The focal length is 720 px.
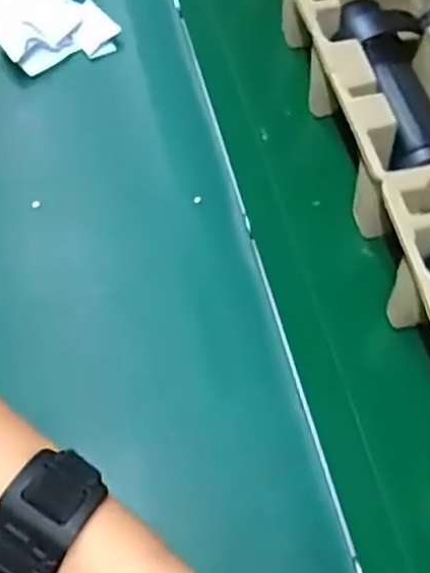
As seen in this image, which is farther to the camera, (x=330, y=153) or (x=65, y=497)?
(x=330, y=153)

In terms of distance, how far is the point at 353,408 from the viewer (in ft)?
2.047

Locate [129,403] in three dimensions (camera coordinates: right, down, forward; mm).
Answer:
(-75, 102, 645)

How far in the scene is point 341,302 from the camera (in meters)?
0.626

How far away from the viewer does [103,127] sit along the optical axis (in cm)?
65.9

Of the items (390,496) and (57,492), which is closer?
(57,492)

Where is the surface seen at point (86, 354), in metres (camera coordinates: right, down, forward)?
(-0.113, 0.059, 0.642)

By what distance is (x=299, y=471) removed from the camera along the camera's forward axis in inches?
24.16

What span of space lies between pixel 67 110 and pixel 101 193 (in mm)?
104

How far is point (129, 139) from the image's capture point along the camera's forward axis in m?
0.648

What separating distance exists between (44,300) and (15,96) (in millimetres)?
208

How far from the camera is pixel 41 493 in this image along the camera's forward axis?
0.296 meters

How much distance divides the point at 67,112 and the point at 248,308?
0.834 feet

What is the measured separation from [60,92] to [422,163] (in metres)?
0.356

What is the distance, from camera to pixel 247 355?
631mm

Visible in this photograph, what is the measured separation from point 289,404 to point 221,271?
0.127 m

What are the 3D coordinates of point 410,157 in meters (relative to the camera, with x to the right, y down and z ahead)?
(0.146, -0.096, 0.530)

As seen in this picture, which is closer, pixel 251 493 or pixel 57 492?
pixel 57 492

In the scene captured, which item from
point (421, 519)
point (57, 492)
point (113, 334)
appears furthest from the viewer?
point (113, 334)

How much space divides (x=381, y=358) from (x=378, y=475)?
3.79 inches

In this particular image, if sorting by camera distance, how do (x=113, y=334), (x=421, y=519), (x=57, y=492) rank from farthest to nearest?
(x=113, y=334), (x=421, y=519), (x=57, y=492)

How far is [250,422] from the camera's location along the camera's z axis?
2.060 ft

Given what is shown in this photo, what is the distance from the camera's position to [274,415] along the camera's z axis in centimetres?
62.4
